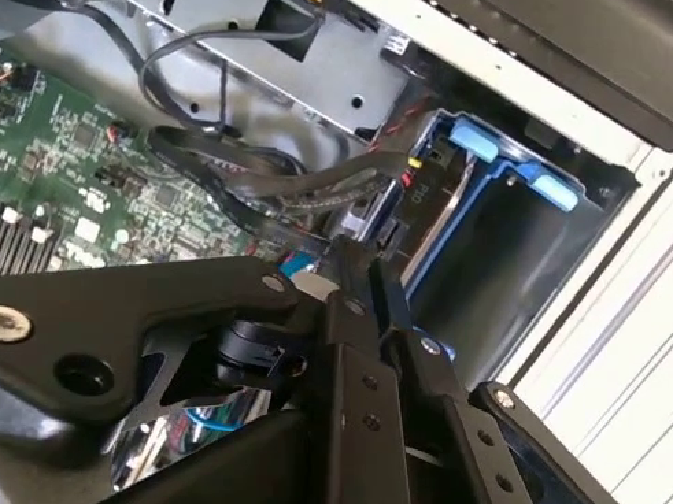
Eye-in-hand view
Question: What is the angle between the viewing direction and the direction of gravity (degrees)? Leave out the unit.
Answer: 16

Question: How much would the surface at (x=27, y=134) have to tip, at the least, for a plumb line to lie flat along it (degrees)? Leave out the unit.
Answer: 87

